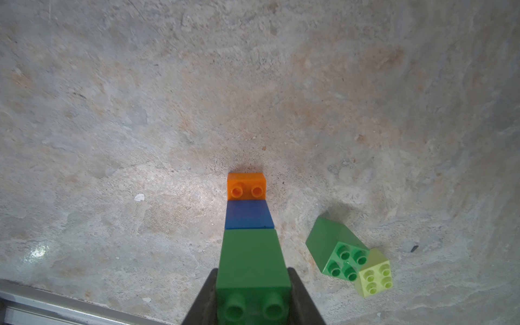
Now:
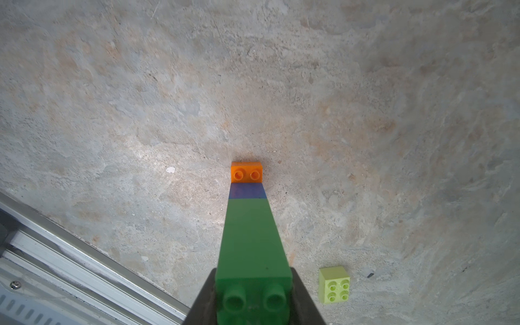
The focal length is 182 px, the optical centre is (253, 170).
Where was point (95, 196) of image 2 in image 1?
[70, 250]
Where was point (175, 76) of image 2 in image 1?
[104, 85]
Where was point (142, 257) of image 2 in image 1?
[144, 299]
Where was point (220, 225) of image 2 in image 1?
[217, 242]
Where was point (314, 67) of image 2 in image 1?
[273, 11]
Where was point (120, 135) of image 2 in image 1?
[69, 176]
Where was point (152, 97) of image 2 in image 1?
[87, 120]
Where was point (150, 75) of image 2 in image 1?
[76, 94]
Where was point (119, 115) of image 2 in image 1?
[59, 153]
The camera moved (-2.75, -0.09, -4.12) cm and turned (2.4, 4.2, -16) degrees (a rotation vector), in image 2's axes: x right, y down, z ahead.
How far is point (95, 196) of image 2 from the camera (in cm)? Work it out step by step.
Same point in image 1: (70, 250)
Lens distortion: small
Corrected for the turn = (70, 250) rotated by (-2.4, -4.2, 16) degrees = (20, 205)
Shift in x = 20 − 95 = -75 px
Pixels from centre = 20 − 253 = -233 px
Depth = (focal length × move right − pixels from centre × move ahead) / shift = (182 × (-2.75) − (-233) × (-4.12)) / (-75) = (-500.5 − 959.96) / (-75) = -1460.46 / (-75) = 19.5 cm
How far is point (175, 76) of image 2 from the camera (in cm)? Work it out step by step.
Same point in image 1: (104, 85)
Lens distortion: small, but non-square pixels can throw off triangulation
Depth ≈ 17.4 cm
